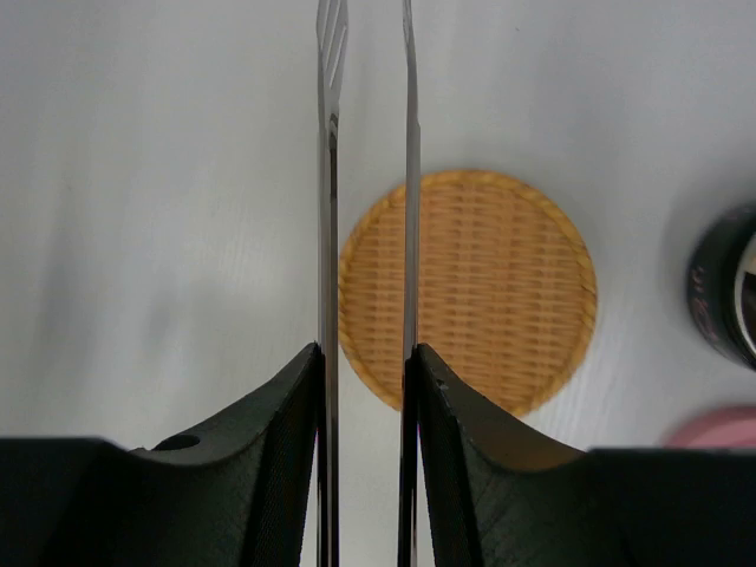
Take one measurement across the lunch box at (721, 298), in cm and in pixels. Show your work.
Actual size: about 8.7 cm
Endpoints: (721, 216), (721, 352)
Apparent size = 352 - 216 = 136 px
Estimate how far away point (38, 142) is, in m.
0.384
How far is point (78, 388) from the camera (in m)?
0.396
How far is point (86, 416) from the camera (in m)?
0.396
